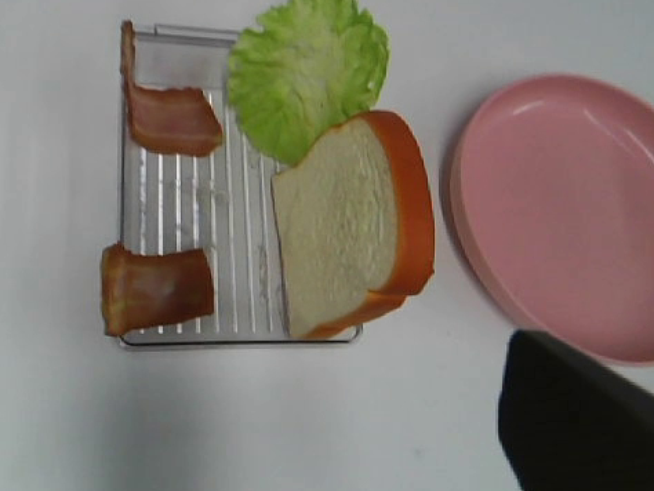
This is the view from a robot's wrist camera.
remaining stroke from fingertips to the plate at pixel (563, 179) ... 35.8 centimeters
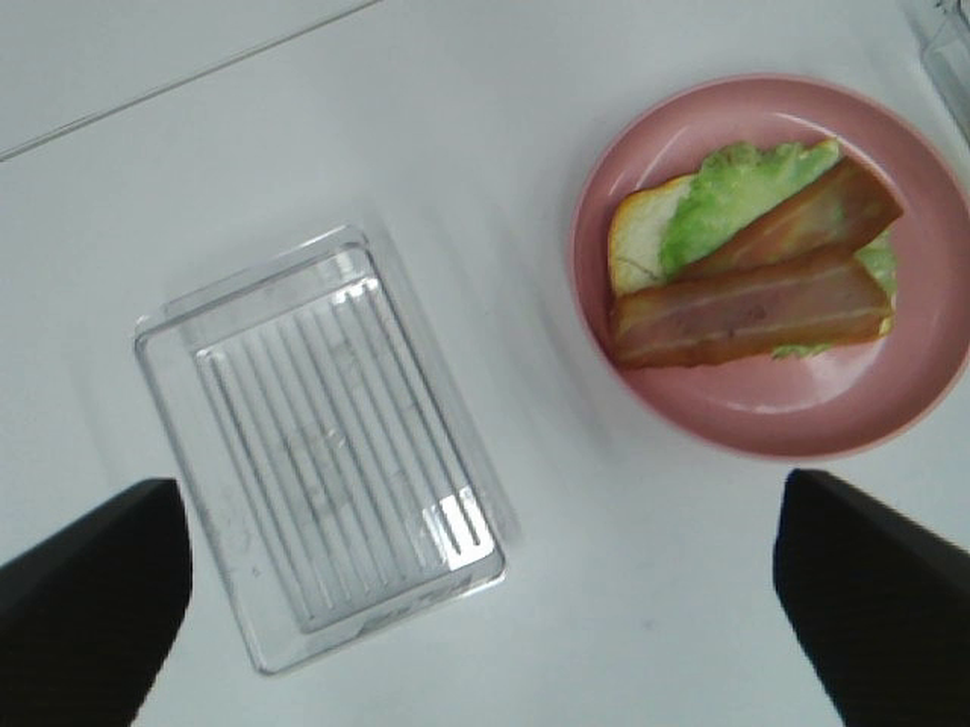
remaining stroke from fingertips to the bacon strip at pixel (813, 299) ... 25.4 centimeters
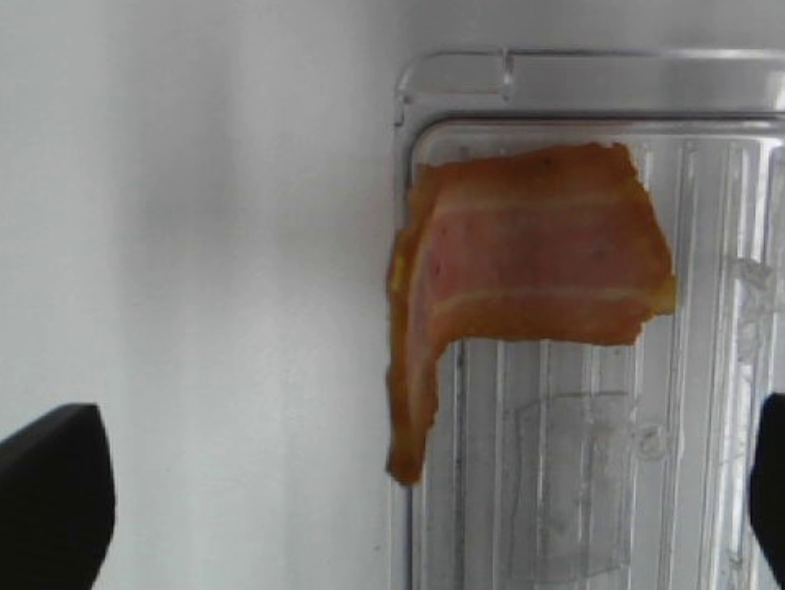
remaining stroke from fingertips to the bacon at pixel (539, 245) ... 8.0 centimeters
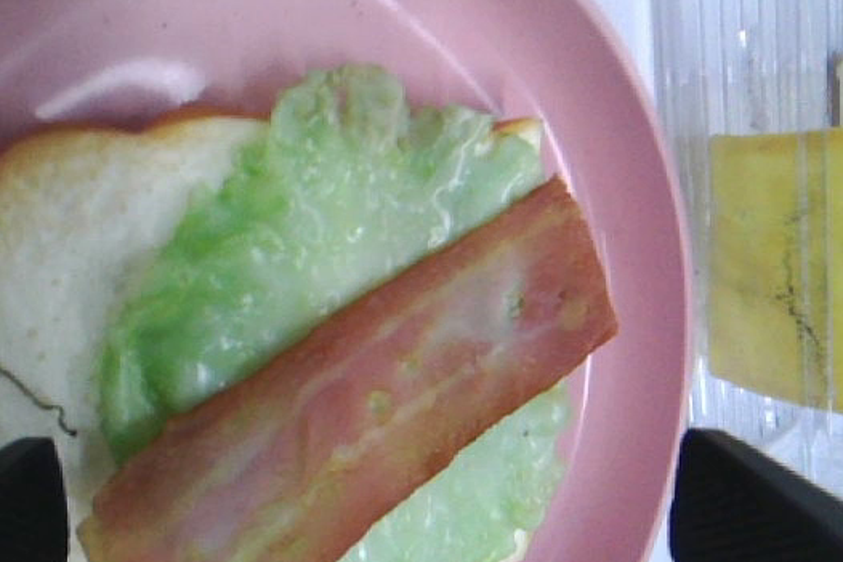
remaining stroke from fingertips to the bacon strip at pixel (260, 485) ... 2.1 centimeters
